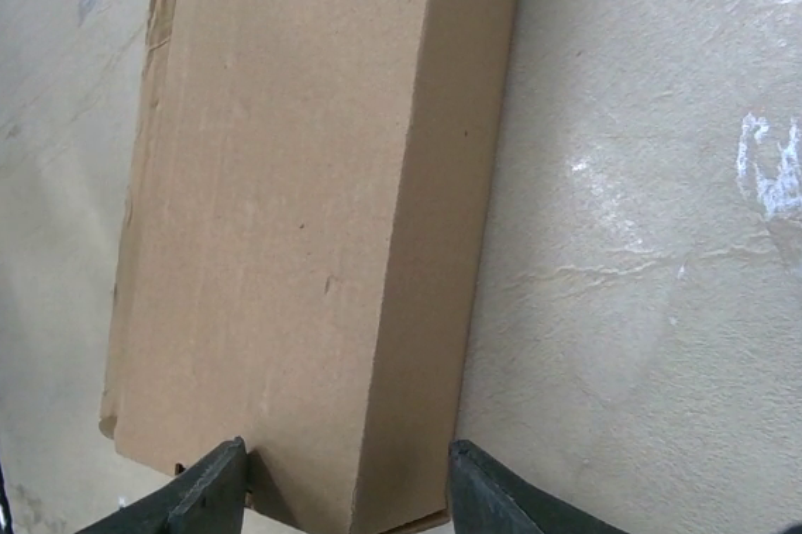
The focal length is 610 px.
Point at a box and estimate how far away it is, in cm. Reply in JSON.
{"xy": [322, 85], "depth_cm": 14.5}
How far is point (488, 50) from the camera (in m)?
0.161
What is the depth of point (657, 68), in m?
0.152
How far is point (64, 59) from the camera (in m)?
0.330
